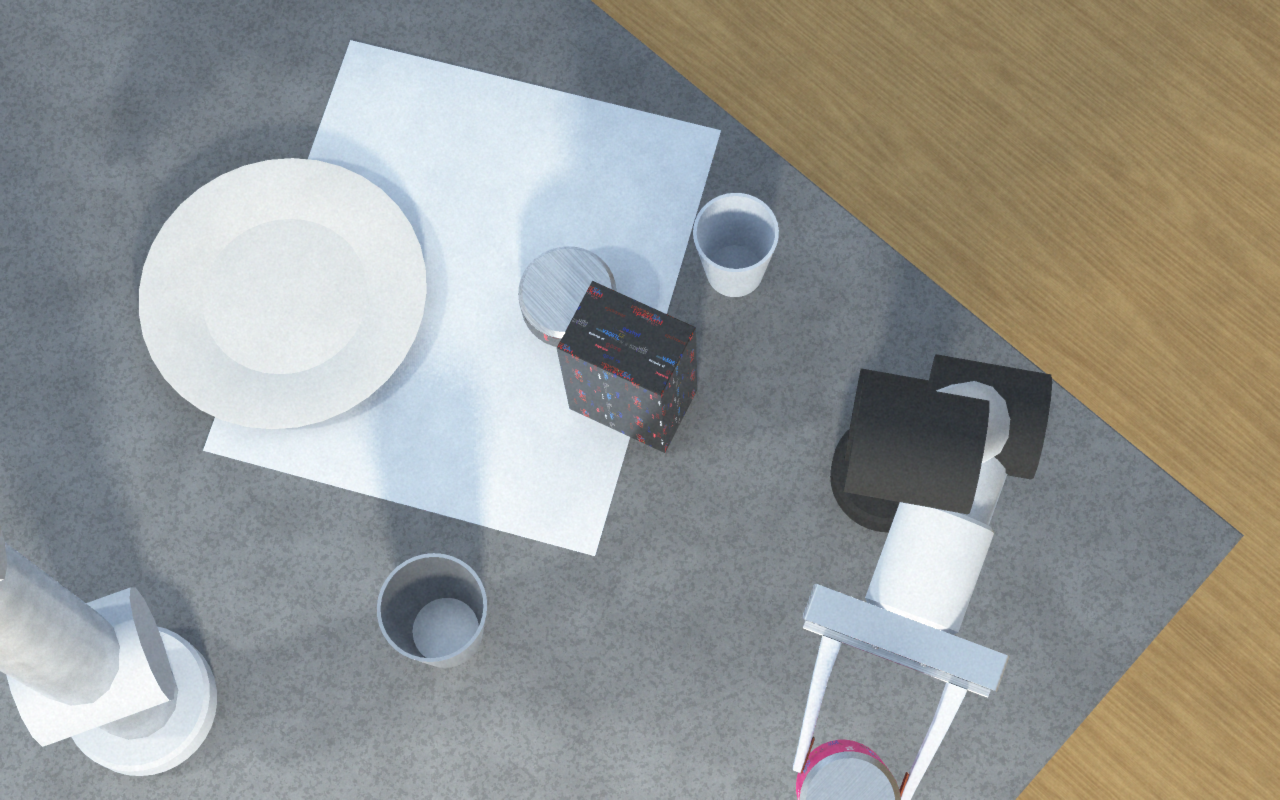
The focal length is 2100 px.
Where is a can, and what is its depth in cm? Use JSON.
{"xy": [558, 289], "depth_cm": 181.0}
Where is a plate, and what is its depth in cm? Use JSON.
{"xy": [282, 293], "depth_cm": 185.1}
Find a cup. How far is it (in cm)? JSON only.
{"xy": [433, 610], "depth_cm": 176.0}
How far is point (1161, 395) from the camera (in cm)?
277.6
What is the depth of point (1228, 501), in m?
2.729
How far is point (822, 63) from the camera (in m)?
2.941
